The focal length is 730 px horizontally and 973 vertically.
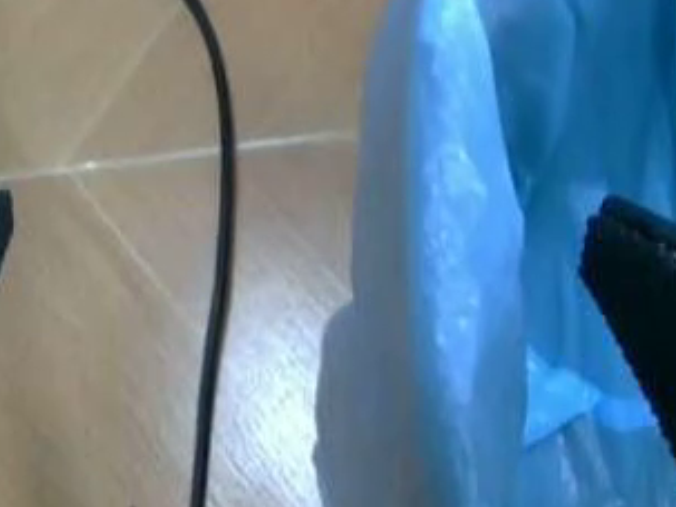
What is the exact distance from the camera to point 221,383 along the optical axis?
337mm

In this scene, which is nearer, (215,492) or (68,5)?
(215,492)

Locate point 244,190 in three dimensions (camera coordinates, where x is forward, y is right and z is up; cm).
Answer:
(35.6, -4.7, 2.4)

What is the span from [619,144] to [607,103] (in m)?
0.01

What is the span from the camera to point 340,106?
1.198ft

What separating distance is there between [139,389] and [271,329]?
6.6cm

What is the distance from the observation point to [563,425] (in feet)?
1.05

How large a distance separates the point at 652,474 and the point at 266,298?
0.17 metres

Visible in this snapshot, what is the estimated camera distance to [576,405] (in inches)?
12.61

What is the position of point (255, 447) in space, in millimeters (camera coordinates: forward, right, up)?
(331, -38, -66)

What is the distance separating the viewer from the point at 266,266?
34.8cm

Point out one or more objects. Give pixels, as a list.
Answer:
- crinkly light-blue bag (648, 72)

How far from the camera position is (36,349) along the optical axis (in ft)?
1.12

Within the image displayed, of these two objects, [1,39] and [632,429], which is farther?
[1,39]

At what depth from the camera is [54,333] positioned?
34.2 cm

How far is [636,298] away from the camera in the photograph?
113 millimetres

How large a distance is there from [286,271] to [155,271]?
65 millimetres
